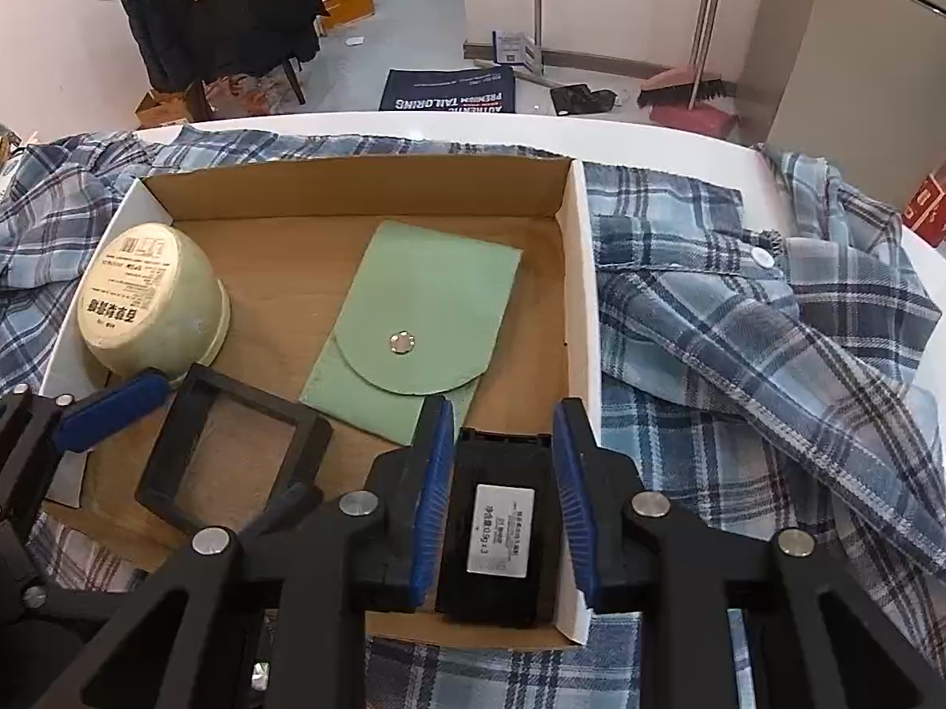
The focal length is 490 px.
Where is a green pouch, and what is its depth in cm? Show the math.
Location: (429, 294)
Edges: (371, 432), (458, 236)
Size in the image = √((458 - 371)² + (432 - 236)²) = 214 px
Actual size ≈ 9.3 cm
Distance from the camera = focal length · actual size / size in the image = 490 · 9.3 / 214 = 21.3 cm
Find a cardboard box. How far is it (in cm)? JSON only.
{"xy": [283, 232], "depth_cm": 24.0}
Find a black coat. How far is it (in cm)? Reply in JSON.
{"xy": [252, 20], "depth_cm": 108.8}
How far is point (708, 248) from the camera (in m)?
0.21
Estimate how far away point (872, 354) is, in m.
0.17
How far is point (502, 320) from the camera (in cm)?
20.1
